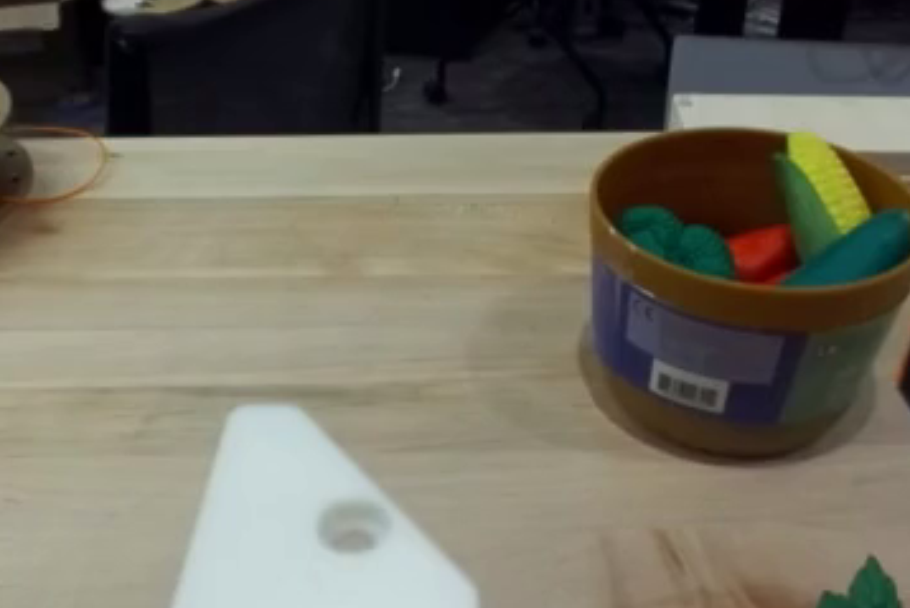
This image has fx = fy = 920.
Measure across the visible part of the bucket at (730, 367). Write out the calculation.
True size ≈ 15.4 cm
Opposite edges: (758, 131), (758, 456)
Apparent size = 456 − 131 = 325 px
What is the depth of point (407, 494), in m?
0.388
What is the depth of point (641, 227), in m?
0.401
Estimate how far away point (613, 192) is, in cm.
42.5
